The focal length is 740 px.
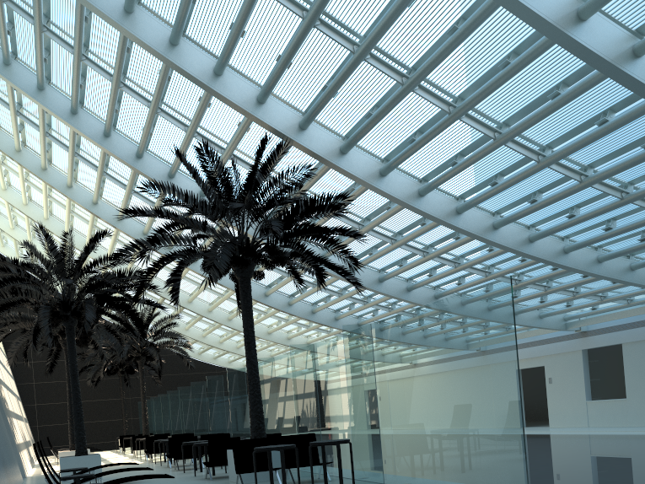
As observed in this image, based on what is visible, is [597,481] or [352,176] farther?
[352,176]

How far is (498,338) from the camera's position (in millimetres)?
8683

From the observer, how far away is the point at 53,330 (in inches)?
944

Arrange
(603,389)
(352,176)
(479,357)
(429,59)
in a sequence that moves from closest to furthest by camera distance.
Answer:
(479,357)
(429,59)
(352,176)
(603,389)

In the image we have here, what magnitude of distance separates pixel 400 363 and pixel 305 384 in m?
3.83

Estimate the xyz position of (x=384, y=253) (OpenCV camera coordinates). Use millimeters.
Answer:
(1636, 320, 19993)

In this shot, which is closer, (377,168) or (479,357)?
(479,357)

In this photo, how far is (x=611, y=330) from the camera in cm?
2342

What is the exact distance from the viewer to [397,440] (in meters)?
11.1

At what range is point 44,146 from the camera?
2380cm

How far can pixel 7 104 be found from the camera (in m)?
23.0

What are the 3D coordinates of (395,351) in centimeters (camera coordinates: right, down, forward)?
(112, 165, 1125)

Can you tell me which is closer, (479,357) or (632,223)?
(479,357)

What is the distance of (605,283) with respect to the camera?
20734 millimetres

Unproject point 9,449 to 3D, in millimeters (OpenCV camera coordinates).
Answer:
(-8119, 5253, 18306)

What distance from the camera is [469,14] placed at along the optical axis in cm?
1178

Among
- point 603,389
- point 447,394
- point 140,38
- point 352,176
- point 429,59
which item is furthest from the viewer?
point 603,389

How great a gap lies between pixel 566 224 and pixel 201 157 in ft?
25.2

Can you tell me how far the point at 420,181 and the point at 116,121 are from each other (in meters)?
8.59

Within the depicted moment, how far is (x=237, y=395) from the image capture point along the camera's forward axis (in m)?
19.6

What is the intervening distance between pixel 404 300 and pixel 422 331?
12.2 metres

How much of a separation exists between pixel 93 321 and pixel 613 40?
12.6m

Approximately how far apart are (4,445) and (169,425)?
15755 mm
